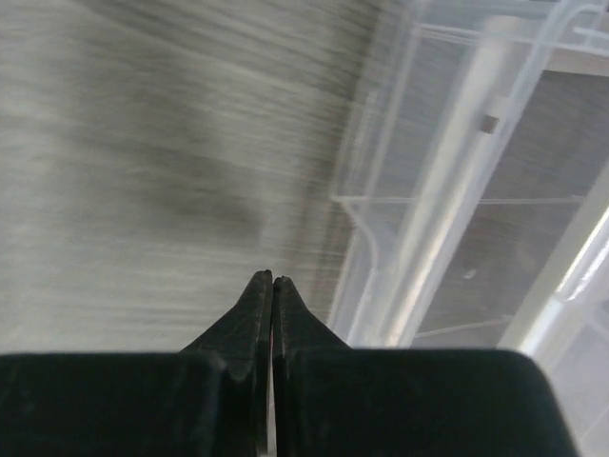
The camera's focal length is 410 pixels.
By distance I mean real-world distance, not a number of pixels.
the point at x=264, y=248 → the point at x=201, y=329 length	4.8 cm
the point at x=347, y=234 → the point at x=224, y=148 length	6.9 cm
the point at x=351, y=28 → the point at x=234, y=288 length	10.8 cm
greater camera distance (the point at x=264, y=248, the point at x=351, y=28)	the point at x=264, y=248
more distant: the point at x=347, y=234 or the point at x=373, y=107	the point at x=347, y=234
foreground pick, the point at x=224, y=148 vs the point at x=234, y=288	the point at x=224, y=148
the point at x=201, y=329 depth value	17.9 cm
